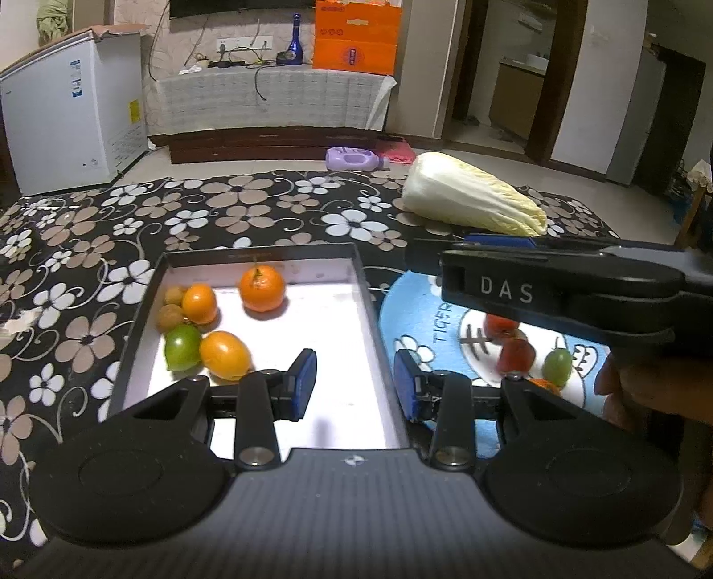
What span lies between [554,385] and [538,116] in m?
2.831

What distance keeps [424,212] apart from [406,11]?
1875 mm

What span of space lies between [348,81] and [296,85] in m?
0.255

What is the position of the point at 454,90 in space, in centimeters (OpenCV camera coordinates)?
(65.7, -125.7, 188.8)

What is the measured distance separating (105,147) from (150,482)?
6.197ft

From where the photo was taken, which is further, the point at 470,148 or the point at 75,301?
the point at 470,148

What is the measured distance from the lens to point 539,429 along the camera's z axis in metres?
0.062

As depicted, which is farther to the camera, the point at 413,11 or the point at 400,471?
the point at 413,11

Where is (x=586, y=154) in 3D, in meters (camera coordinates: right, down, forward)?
(2.027, -1.098, 2.256)

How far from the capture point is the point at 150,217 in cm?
37.6

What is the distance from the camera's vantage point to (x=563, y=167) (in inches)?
91.82

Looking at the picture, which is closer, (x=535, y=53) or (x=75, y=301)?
(x=75, y=301)

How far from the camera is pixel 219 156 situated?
1621 mm

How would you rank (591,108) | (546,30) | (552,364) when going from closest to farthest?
1. (552,364)
2. (591,108)
3. (546,30)

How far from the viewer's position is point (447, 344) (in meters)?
0.262

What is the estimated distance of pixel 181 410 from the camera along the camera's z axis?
0.235ft

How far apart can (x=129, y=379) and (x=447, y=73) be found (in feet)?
7.380

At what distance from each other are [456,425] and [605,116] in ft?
10.544

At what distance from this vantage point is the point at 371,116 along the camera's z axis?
1.573 metres

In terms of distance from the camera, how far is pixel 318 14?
3.918ft

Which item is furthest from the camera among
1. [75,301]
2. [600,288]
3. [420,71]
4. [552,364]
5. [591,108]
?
[591,108]

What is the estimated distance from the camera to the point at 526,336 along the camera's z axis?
275 mm

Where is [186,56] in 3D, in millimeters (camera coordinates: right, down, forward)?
(-1037, -1370, 1507)
